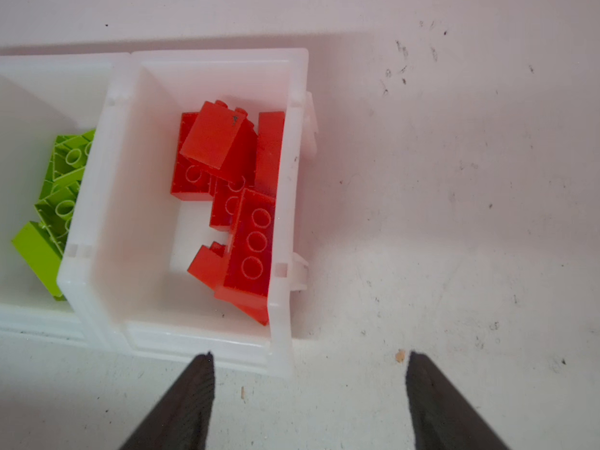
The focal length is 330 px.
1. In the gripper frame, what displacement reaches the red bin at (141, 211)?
10.9 cm to the left / 2.5 cm down / 12.8 cm forward
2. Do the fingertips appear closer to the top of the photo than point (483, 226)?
no
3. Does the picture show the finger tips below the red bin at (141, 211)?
yes
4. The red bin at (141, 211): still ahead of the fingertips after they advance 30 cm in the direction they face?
no
